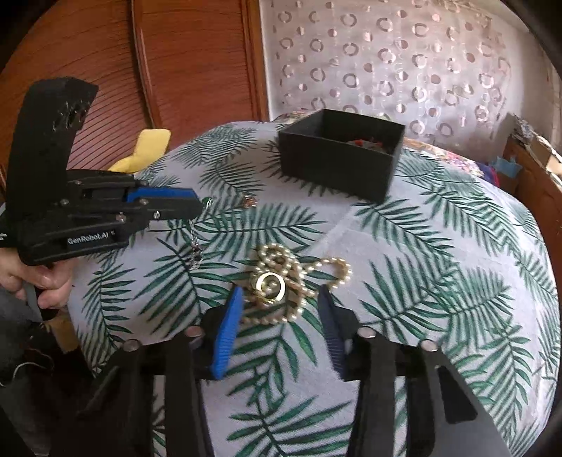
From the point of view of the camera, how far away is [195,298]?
152mm

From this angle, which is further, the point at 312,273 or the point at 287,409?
the point at 312,273

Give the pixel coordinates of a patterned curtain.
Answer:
(386, 63)

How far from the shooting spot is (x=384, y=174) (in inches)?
7.14

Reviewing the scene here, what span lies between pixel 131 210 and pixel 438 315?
224 mm

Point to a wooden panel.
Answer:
[141, 70]

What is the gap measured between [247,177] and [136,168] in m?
0.503

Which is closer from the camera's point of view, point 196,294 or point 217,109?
point 196,294

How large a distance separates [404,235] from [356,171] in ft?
0.254

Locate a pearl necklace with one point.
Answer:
(281, 281)

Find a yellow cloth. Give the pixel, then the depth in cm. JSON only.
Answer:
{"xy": [144, 151], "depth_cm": 52.5}

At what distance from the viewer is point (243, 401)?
99 mm

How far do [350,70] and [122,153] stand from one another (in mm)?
1926

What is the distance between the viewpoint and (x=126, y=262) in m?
0.183

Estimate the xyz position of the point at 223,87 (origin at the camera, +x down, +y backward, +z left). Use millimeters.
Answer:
(-829, -963, 311)

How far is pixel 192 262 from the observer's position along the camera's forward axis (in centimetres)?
17.7

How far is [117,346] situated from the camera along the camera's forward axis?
0.121 meters

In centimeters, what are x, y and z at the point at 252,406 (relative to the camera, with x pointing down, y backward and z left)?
(9.9, -9.7, 1.6)

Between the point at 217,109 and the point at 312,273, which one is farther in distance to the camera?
the point at 217,109

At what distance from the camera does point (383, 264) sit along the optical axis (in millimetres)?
157

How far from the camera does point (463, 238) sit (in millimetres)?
163
